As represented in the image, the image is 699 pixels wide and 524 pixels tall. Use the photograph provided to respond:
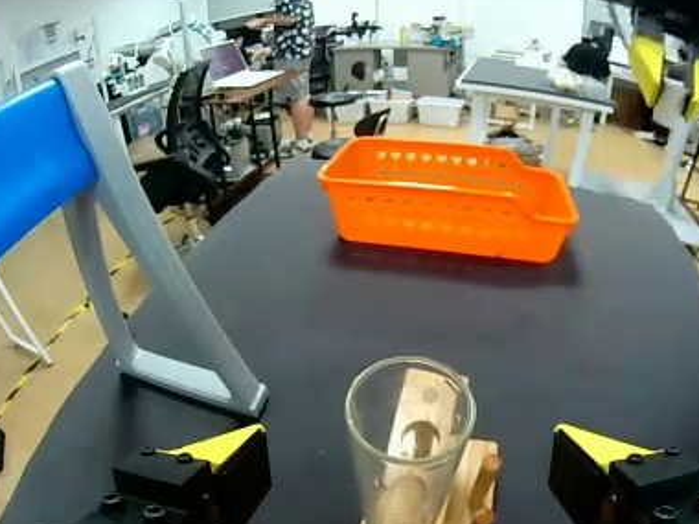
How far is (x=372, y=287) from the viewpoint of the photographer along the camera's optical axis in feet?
1.327

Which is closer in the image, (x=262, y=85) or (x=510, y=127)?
(x=262, y=85)

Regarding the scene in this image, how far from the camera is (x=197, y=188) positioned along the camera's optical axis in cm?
148.0

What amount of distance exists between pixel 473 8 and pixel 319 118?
2.535 metres

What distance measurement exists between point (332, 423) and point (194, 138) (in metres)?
1.545

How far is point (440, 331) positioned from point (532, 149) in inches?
81.85

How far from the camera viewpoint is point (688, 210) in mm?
1998

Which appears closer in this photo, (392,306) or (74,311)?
(392,306)

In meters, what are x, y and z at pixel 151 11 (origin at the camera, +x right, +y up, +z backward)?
(-2.869, 3.457, -4.082)

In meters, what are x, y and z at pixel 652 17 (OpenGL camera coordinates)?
(0.187, 0.169, -0.160)

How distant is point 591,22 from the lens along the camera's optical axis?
3.548 m

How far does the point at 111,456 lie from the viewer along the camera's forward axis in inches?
10.06

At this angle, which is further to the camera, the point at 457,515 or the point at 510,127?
the point at 510,127

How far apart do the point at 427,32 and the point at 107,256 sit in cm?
343.3

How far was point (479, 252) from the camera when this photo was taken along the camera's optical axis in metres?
0.432

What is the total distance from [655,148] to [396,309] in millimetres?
4581

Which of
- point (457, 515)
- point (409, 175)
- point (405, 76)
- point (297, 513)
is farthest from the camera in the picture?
point (405, 76)

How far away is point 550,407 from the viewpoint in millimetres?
265

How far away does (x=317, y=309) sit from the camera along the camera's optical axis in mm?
385

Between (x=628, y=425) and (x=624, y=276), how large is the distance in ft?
0.718

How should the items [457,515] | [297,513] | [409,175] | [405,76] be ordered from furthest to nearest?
1. [405,76]
2. [409,175]
3. [297,513]
4. [457,515]

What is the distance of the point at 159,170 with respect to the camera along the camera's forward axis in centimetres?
141.4

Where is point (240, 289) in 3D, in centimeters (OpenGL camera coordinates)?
(-12.2, -2.9, -42.1)
